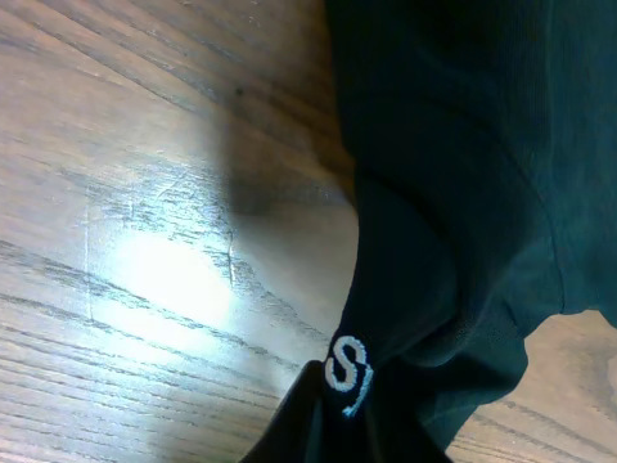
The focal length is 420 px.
From the viewpoint of this photo, the spot at (526, 77) is 16 centimetres away.
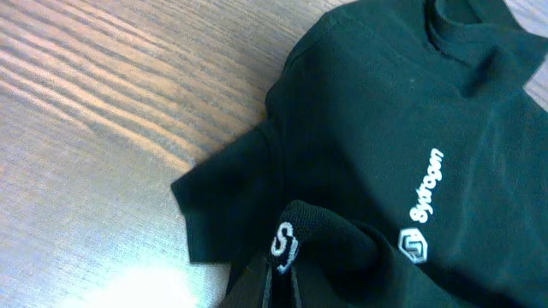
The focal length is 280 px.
From the viewpoint of this photo, the spot at (123, 228) is 17 centimetres away.
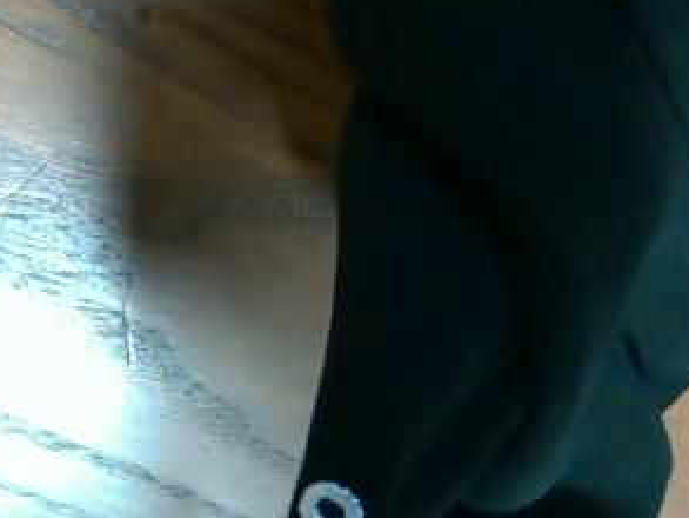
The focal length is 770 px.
From the viewpoint of this photo, the spot at (238, 55) is 15 centimetres away.
